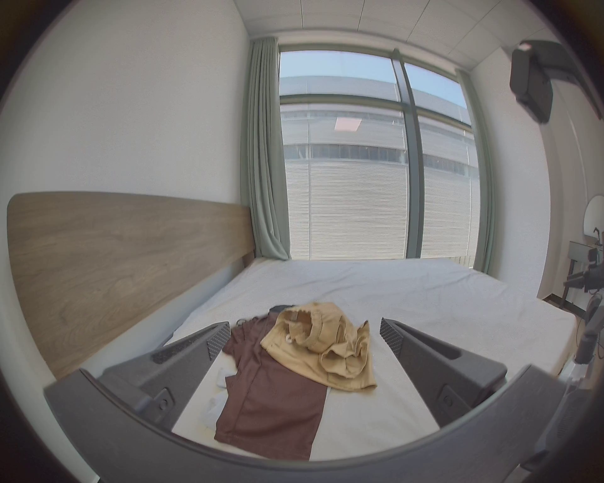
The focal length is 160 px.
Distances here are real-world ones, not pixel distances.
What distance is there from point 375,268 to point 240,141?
1.595 m

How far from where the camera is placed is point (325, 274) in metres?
1.076

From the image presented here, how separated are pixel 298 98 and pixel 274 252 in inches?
62.75

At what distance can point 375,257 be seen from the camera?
62.25 inches

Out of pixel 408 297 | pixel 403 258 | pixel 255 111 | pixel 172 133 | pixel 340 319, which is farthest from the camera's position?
pixel 403 258

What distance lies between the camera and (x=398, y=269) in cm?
113.4

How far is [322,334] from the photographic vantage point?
379 mm

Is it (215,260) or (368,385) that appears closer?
(368,385)

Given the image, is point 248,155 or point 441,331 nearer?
point 441,331

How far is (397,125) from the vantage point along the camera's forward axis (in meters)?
1.375

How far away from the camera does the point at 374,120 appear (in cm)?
137.7

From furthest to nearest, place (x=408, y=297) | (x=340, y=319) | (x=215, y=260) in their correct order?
1. (x=215, y=260)
2. (x=408, y=297)
3. (x=340, y=319)

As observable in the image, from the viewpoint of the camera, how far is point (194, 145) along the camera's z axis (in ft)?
2.337

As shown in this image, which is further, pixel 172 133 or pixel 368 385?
pixel 172 133

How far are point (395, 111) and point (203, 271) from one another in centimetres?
230.1

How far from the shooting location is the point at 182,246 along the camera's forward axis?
593 mm

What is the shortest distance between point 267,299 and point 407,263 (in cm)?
121.4

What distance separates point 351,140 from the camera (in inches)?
55.88

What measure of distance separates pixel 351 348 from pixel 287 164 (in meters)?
1.507

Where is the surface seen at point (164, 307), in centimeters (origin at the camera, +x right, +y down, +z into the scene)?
(-53.6, 25.7, 48.8)

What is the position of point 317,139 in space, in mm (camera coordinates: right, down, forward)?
(158, -995, 1425)

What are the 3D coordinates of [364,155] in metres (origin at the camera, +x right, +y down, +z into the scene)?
(0.627, -0.858, 1.440)

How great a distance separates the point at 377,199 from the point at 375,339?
4.499 feet
